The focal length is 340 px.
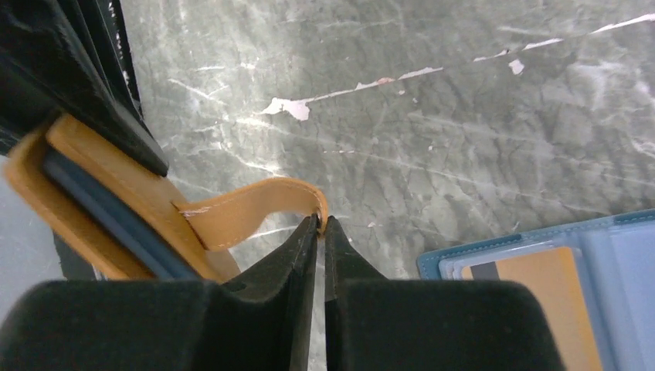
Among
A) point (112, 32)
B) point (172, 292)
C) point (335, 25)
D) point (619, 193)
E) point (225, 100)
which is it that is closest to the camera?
point (172, 292)

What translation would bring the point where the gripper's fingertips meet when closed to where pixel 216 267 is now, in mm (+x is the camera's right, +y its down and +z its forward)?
(-38, 12, -24)

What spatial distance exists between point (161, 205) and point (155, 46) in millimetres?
187

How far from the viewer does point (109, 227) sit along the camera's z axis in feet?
0.304

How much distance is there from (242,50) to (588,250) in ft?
0.759

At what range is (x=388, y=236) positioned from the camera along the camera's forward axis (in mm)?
207

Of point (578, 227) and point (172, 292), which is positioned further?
point (578, 227)

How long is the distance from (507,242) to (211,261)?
0.506ft

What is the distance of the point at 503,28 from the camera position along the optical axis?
0.574 ft

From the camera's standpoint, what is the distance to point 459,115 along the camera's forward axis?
18.7 centimetres

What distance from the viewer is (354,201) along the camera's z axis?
0.694 feet

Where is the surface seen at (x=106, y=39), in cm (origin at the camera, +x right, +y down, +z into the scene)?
(-8.3, -5.3, 12.1)

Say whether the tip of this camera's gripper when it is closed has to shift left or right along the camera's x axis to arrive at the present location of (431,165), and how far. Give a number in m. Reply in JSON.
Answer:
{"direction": "right", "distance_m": 0.063}

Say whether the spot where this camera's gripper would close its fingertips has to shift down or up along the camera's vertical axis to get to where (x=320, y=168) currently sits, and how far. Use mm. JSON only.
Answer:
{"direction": "up", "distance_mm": 29}

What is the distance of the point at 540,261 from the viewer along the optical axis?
0.559 ft

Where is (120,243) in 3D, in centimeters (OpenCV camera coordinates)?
(-6.1, 1.7, 9.6)

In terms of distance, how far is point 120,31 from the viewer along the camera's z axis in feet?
0.832

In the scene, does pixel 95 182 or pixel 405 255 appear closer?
pixel 95 182

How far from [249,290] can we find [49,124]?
76mm

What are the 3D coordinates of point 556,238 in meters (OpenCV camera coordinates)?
(0.115, 0.028, 0.172)

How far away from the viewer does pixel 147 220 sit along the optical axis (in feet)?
0.331

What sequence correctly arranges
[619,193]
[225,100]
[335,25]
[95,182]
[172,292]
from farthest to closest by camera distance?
[225,100] → [335,25] → [619,193] → [95,182] → [172,292]

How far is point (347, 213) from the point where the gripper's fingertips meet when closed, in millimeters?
66

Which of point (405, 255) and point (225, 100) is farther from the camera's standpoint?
point (225, 100)

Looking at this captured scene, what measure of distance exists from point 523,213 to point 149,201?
18.0 cm

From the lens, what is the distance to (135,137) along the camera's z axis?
0.120 metres

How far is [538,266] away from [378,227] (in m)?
0.088
